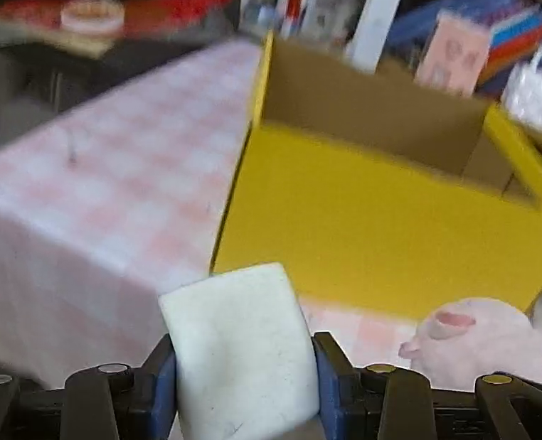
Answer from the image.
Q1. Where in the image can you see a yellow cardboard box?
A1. x=380, y=217

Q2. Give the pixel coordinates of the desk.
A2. x=77, y=217

